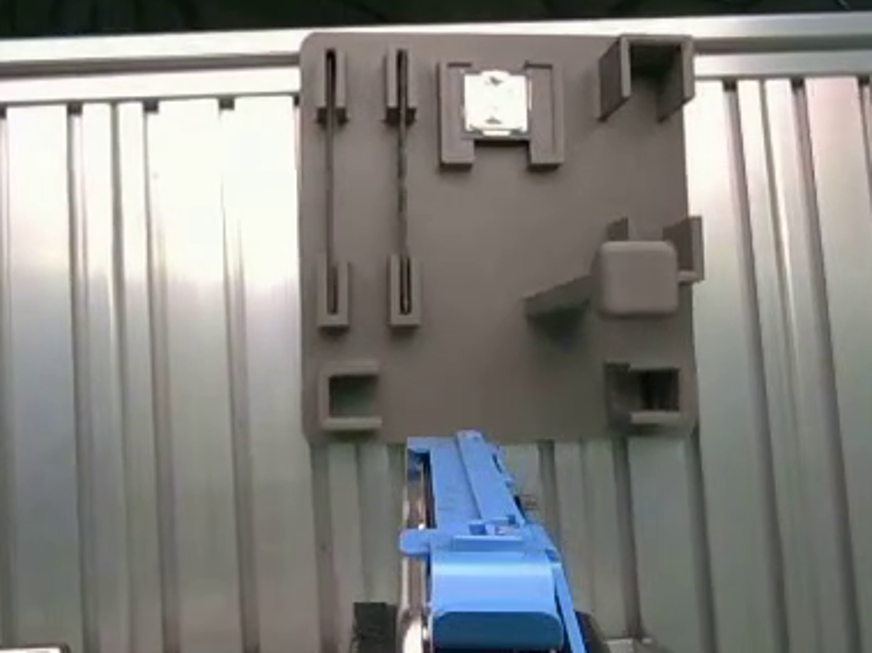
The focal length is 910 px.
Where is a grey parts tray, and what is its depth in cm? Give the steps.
Pixel: (502, 256)
Edge pixels: (500, 35), (500, 438)
Apparent span = 438 − 35 = 403 px
Actual span ≈ 21.4 cm
Depth = focal length × actual span ÷ apparent span = 910 × 21.4 ÷ 403 = 48.3 cm
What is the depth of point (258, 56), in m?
0.487
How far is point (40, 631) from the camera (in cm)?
45.0
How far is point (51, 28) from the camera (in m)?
1.298
